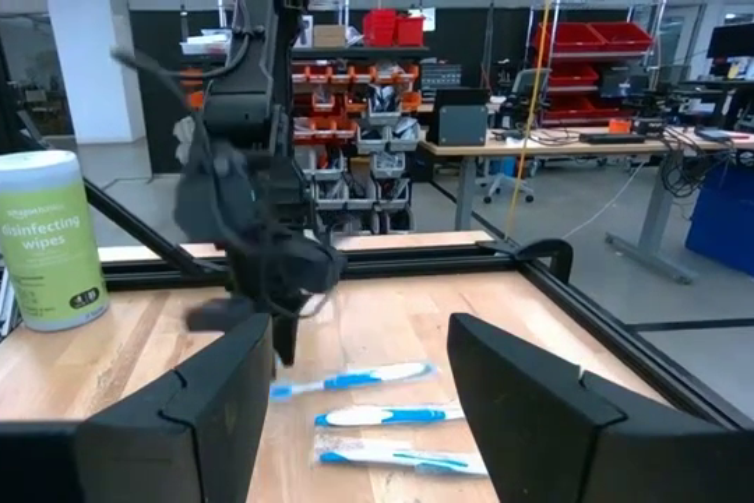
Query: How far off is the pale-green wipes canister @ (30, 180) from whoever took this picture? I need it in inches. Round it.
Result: 20 in
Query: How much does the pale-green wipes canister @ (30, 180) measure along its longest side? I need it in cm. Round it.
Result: 22 cm
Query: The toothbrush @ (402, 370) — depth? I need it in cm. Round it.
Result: 48 cm
